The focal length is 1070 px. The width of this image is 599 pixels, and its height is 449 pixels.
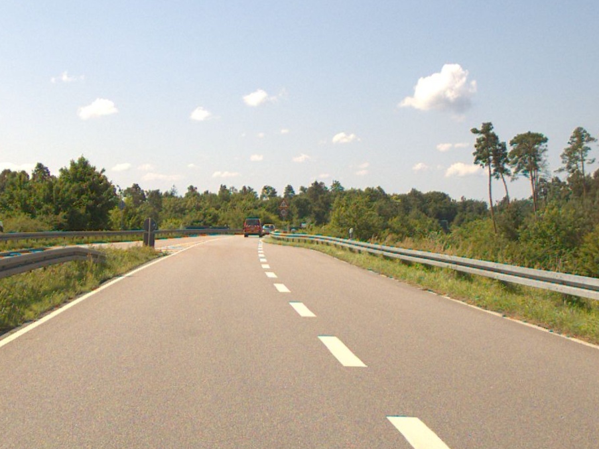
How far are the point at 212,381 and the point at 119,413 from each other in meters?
2.02

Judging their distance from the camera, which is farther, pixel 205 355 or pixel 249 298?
pixel 249 298

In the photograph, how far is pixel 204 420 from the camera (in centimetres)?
811

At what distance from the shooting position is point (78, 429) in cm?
779

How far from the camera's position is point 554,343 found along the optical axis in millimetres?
14461

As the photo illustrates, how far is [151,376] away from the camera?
1039 centimetres

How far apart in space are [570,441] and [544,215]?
74872mm

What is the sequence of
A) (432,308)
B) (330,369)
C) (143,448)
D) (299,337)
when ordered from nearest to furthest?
(143,448) < (330,369) < (299,337) < (432,308)

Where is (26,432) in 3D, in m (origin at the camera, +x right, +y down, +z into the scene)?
(-1.96, 1.42, 7.58)

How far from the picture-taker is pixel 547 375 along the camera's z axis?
11.2m

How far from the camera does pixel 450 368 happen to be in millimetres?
11537

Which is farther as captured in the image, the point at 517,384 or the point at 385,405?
the point at 517,384

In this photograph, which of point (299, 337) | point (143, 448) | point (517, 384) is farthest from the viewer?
point (299, 337)

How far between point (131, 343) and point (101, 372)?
2.65m

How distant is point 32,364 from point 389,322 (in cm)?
689

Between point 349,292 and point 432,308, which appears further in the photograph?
point 349,292

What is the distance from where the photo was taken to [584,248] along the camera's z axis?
75575 mm

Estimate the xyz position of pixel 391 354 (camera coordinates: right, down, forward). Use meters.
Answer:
(1.07, 1.44, 12.63)

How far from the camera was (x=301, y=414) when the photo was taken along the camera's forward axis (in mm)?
8480

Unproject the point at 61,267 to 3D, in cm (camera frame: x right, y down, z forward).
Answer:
(-535, 92, 2377)

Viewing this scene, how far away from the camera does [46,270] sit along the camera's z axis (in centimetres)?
2262

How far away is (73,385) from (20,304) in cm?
661

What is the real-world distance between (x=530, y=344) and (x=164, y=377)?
18.5ft
